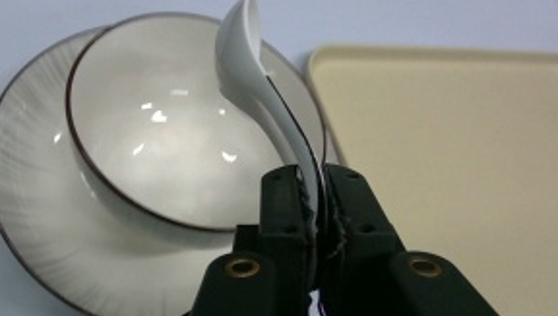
From the camera, how far is the bowl at (171,140)? 0.232 meters
Report the depth difference of point (115,142) with respect to point (359,204). 0.112 meters
distance from point (434,185) to the bowl at (171,140)? 0.200 meters
I need to know which is nearer the camera, point (134,245) or point (456,303). point (456,303)
Along the viewing direction, how far away is point (434,185)? 0.319 meters
dist point (134,245) to point (28,285)? 0.050 meters
I'm wondering how far point (115,142) is from point (359,204). 0.150 meters
